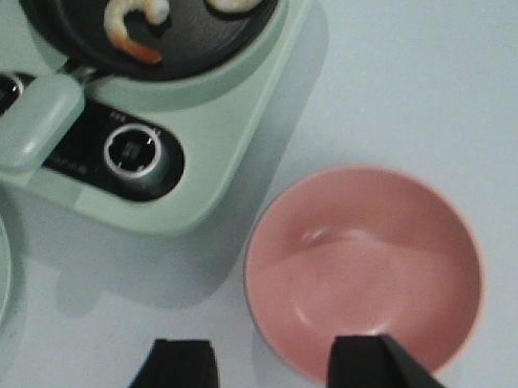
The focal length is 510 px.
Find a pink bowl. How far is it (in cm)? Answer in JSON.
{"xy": [361, 252], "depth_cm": 33.2}
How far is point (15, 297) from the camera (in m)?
0.353
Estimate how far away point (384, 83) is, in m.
0.376
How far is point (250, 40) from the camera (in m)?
0.318
